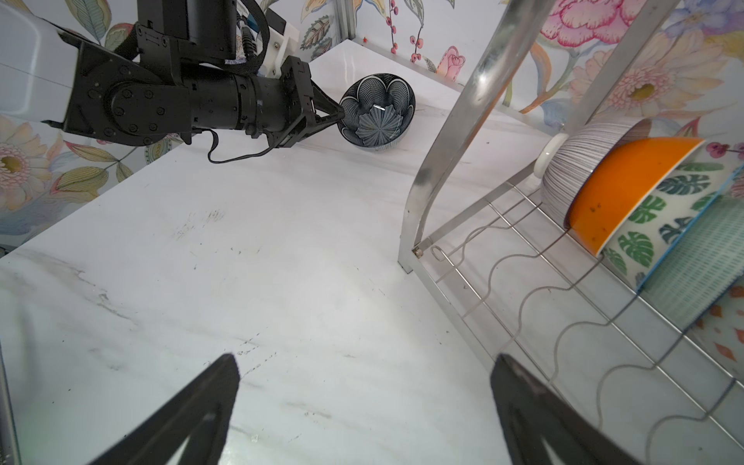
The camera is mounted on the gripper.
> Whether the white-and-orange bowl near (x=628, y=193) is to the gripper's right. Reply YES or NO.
YES
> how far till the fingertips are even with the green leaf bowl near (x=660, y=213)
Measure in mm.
119 millimeters
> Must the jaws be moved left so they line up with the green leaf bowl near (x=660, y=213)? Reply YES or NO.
NO
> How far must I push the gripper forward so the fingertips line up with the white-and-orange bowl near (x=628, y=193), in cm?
13.5 centimeters
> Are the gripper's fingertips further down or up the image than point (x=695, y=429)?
up
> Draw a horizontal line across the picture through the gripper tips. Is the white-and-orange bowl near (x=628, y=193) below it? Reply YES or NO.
NO
